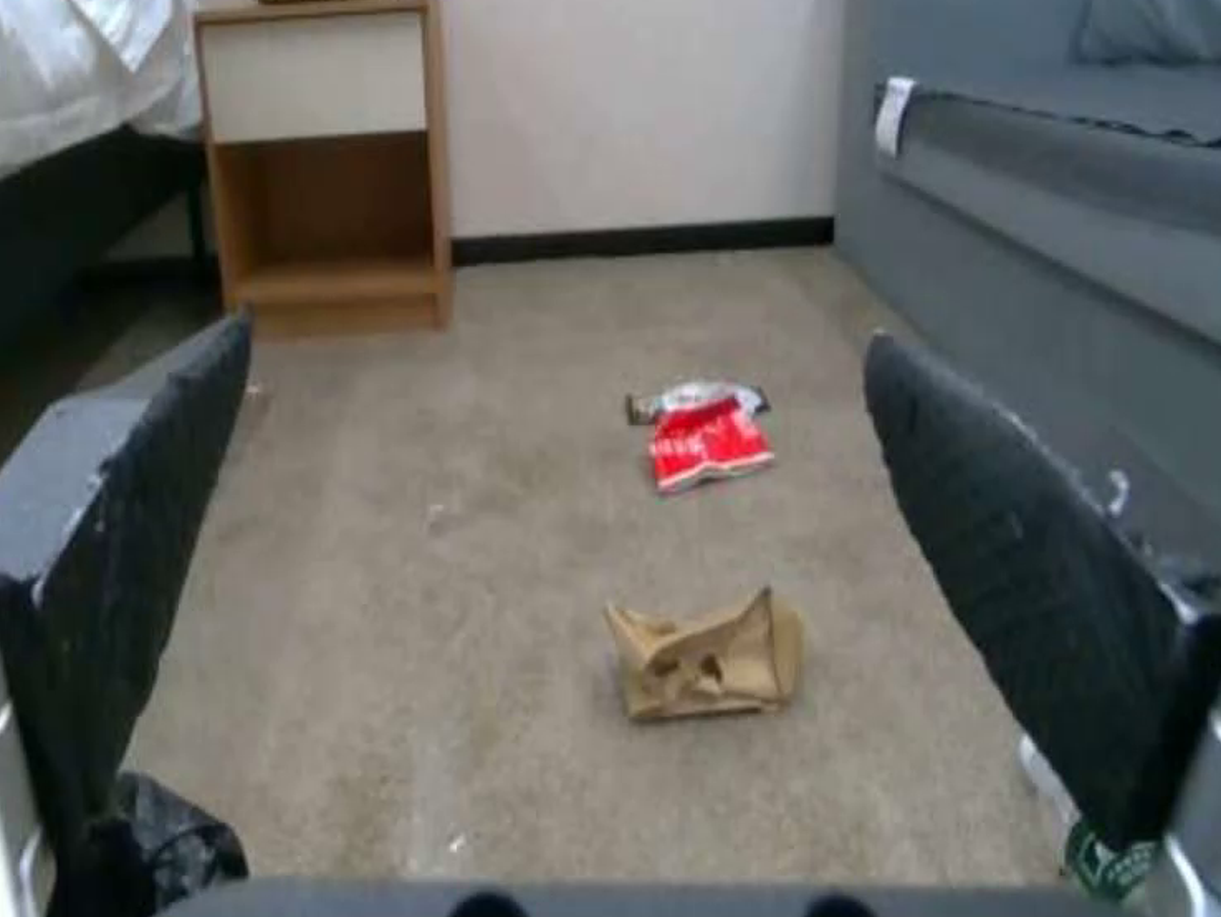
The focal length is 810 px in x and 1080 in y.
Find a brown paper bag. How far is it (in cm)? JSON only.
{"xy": [720, 662], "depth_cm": 71.8}
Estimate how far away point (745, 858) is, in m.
0.610
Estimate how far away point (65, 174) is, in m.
1.096
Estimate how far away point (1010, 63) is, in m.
1.496
